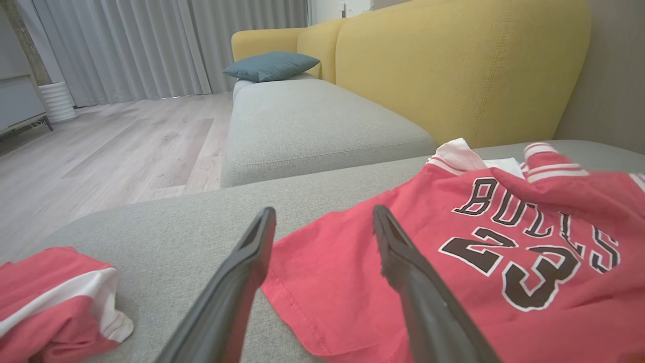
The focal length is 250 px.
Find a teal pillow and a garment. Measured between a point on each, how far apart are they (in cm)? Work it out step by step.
Teal pillow: pixel (274, 66), depth ≈ 150.4 cm
Garment: pixel (529, 241), depth ≈ 23.2 cm
Offset in the image plane ≈ 96.3 cm
Depth offset = 150.4 - 23.2 = 127.2 cm
Straight-line distance = √(offset in the image plane² + depth offset²) = √(96.3² + 127.2²) = 159.5 cm
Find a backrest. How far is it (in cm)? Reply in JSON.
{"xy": [466, 63], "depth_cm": 57.3}
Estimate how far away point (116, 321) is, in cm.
17.4
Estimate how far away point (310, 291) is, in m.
0.200
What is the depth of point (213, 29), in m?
2.993
